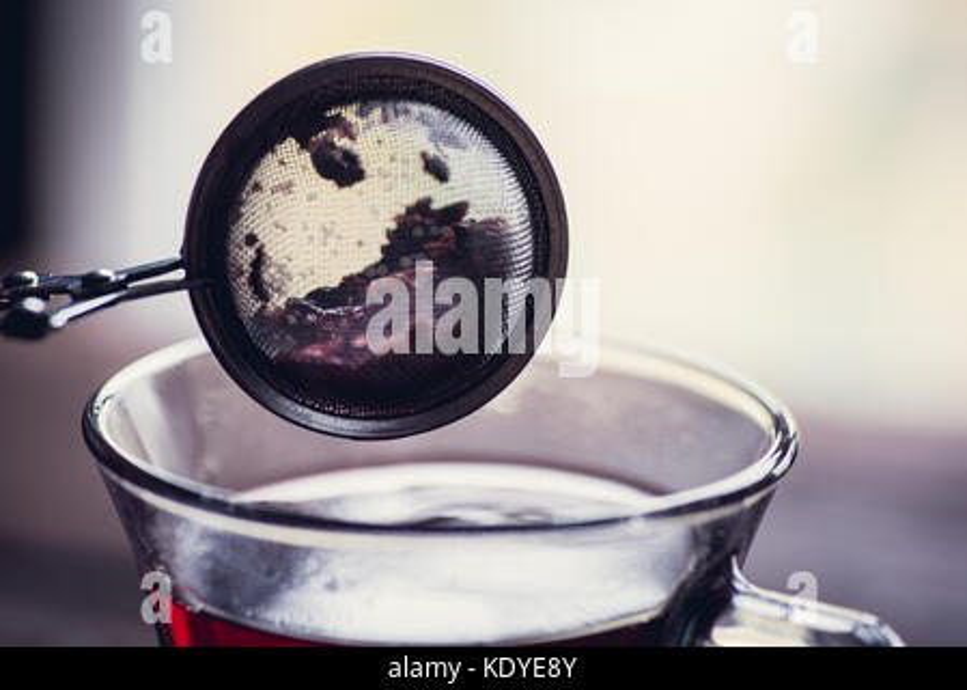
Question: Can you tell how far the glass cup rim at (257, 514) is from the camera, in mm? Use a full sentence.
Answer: Along the camera's viewing axis, the glass cup rim at (257, 514) is 185 mm out.

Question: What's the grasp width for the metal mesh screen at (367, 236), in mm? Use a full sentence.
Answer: A grasp on the metal mesh screen at (367, 236) requires a jaw opening of about 42 mm.

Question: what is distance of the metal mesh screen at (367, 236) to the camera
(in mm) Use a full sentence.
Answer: Relative to the camera, the metal mesh screen at (367, 236) sits at a depth of 221 mm.

